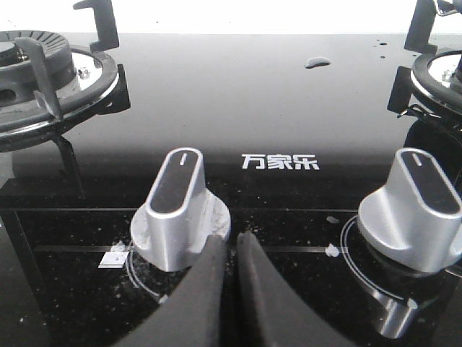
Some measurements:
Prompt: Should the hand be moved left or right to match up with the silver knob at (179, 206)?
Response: left

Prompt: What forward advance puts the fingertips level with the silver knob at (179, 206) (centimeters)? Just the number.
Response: 1.6

